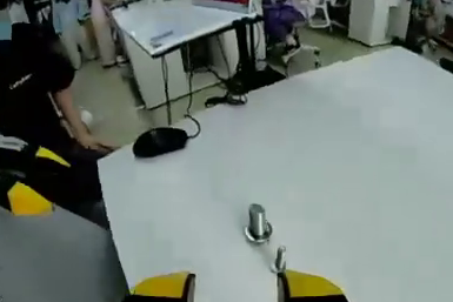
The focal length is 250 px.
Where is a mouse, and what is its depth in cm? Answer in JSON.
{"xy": [157, 141], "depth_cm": 46.5}
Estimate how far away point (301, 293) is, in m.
0.084
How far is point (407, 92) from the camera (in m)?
0.529
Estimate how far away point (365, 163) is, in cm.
38.6
